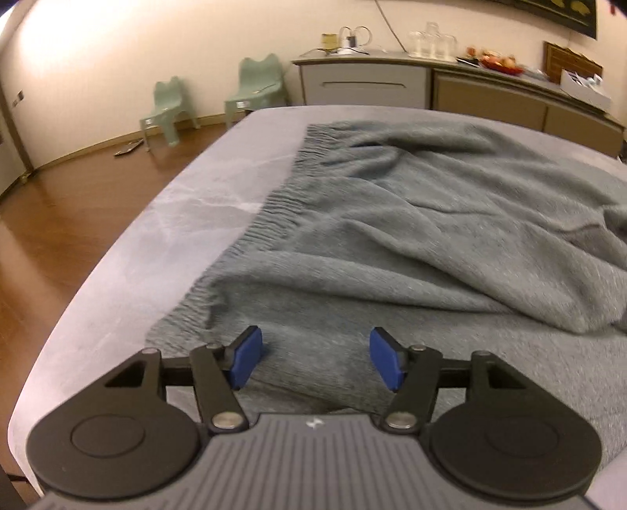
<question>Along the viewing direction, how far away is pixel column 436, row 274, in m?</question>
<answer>roughly 0.176 meters</answer>
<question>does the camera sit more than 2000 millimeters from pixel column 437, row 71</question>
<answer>no</answer>
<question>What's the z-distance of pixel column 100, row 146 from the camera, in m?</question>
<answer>roughly 2.316 meters</answer>
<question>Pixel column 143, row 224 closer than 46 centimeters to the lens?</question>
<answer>yes</answer>
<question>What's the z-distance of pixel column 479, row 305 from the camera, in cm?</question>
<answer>roughly 15.8 centimeters</answer>
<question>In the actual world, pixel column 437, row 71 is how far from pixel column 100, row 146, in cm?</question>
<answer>roughly 331.4 centimeters</answer>
